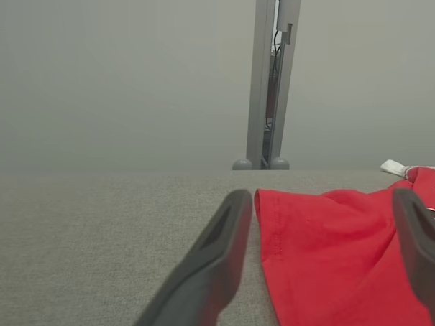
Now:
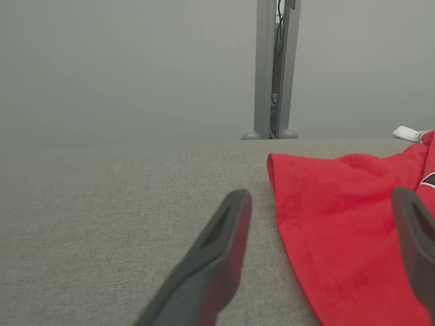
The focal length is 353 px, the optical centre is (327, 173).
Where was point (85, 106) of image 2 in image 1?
[80, 129]
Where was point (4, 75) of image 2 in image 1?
[2, 97]
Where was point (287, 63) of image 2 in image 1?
[281, 94]
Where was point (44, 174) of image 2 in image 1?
[36, 202]
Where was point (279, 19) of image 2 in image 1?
[275, 49]
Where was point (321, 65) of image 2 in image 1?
[313, 97]
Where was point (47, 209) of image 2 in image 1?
[37, 238]
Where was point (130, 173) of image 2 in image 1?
[120, 203]
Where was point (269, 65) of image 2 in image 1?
[264, 95]
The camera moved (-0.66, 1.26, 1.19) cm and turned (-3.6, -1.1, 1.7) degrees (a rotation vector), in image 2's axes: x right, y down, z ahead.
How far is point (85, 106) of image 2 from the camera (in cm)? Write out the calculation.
Same point in image 1: (80, 129)
Lens distortion: too large to triangulate
Estimated depth ≈ 58.0 cm
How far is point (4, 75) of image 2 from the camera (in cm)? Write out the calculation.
Same point in image 1: (2, 97)
Lens distortion: too large to triangulate
Estimated depth ≈ 52.2 cm
